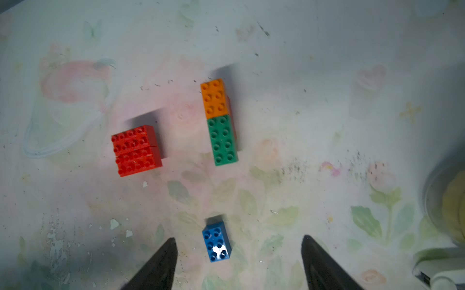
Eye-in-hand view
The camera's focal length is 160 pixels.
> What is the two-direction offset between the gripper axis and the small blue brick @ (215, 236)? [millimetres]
Left 31mm, then down 135mm
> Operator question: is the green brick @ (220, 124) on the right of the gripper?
No
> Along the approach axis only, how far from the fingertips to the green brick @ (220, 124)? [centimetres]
15.8cm
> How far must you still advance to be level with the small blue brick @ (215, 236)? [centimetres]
10.7cm
